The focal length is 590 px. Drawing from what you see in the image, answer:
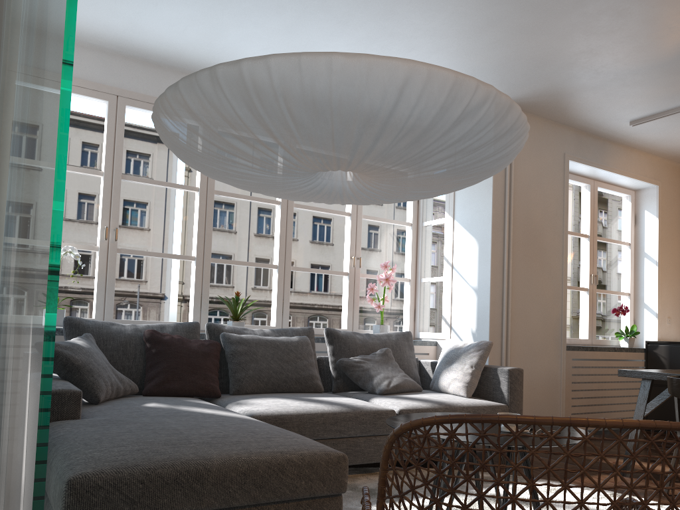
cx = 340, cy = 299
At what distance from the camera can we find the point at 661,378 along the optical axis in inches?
142

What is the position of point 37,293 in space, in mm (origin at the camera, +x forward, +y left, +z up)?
(558, 288, 6)

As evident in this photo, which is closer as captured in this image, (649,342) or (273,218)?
(649,342)

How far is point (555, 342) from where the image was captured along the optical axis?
203 inches

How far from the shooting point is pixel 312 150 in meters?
1.99

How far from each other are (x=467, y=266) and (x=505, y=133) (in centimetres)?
303

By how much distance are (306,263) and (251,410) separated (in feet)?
169

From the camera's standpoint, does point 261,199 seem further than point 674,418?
No

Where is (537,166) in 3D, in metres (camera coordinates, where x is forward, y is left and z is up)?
(5.10, -1.72, 1.15)

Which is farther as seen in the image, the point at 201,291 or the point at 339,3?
the point at 201,291

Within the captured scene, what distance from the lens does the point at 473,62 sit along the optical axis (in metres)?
4.15

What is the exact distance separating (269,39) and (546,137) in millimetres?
2628

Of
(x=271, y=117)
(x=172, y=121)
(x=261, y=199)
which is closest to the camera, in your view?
(x=271, y=117)

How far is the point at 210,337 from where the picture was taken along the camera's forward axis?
389cm

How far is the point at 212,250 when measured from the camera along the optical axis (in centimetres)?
5428

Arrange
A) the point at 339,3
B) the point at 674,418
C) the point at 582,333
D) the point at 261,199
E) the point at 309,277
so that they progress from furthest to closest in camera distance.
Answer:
the point at 309,277 > the point at 582,333 > the point at 674,418 > the point at 261,199 > the point at 339,3

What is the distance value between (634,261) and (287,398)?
14.7ft

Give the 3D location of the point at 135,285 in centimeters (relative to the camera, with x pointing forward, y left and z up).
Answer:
(5552, 1937, 126)

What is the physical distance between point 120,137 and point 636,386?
16.9 ft

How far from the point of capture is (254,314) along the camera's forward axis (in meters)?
53.9

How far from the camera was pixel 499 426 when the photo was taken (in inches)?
39.3

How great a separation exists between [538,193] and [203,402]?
342 centimetres

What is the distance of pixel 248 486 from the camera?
6.38ft
